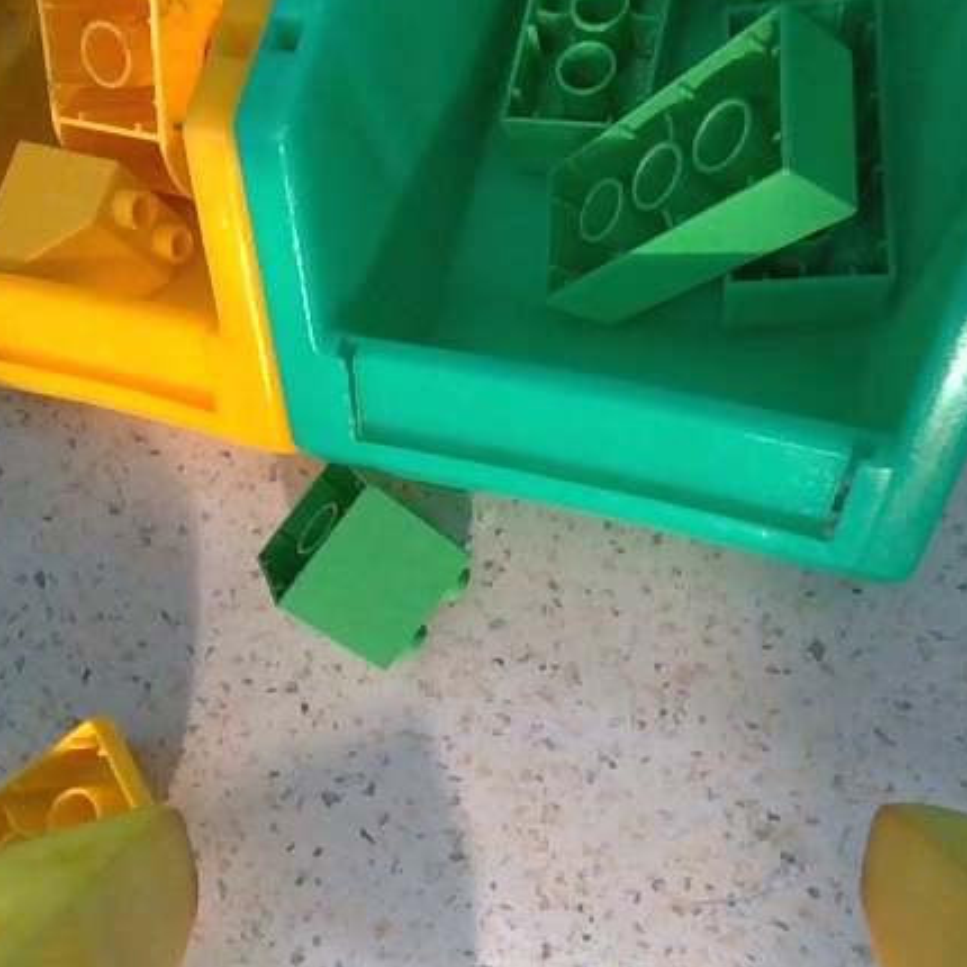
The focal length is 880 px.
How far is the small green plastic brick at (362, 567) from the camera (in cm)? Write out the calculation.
Real span ≈ 3.0 cm
Endpoints: (317, 629), (407, 509)
Apparent span = √((407 - 317)² + (629 - 509)²) = 150 px
Distance from the camera = focal length × real span / apparent span = 880 × 3.0 / 150 = 17.6 cm
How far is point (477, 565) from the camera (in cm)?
20.0
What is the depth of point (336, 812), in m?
0.20
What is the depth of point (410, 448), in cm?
17.0
